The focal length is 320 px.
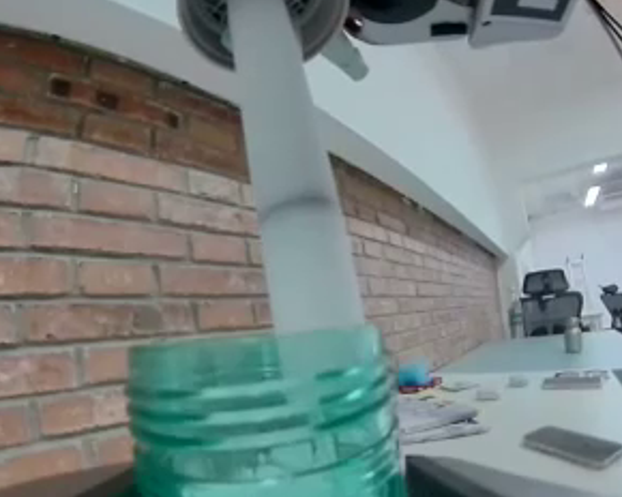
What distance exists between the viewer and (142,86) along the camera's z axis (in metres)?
0.505

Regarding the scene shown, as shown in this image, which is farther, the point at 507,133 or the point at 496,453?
the point at 507,133

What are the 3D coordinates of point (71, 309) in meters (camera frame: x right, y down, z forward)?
(-0.299, 0.068, 0.341)

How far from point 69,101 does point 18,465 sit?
49.7 cm

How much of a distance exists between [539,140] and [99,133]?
321.8 cm

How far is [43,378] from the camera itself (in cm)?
29.0

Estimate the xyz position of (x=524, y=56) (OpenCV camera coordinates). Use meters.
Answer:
(1.549, -1.445, 2.041)

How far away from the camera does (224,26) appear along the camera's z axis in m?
0.130

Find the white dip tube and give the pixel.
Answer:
(297, 187)

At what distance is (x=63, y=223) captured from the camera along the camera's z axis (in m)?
0.361

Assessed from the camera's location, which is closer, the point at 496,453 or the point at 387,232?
the point at 496,453

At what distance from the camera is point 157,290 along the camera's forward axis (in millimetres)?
441

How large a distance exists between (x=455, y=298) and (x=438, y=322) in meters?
0.319

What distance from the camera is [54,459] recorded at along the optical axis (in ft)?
0.867

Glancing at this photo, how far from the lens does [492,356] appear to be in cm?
135.5

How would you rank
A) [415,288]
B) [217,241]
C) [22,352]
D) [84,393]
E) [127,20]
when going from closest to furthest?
[22,352] < [84,393] < [127,20] < [217,241] < [415,288]

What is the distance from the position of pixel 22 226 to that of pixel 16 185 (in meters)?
0.056

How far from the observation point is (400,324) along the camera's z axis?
1002 mm
